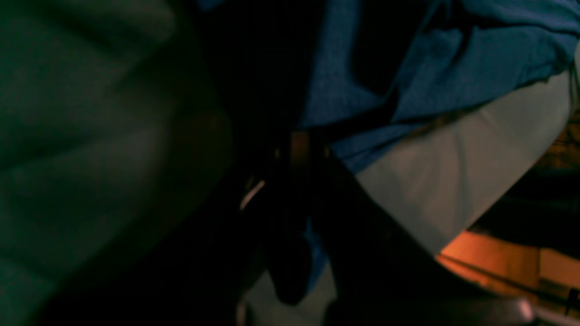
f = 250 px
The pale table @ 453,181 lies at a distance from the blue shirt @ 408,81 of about 10.7 cm.
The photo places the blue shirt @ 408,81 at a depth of 15.4 cm.
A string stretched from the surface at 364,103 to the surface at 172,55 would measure 9.8 cm.
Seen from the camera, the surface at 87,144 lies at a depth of 9.5 cm.
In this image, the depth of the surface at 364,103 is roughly 13.8 cm.
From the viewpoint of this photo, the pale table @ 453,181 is 20.9 cm away.
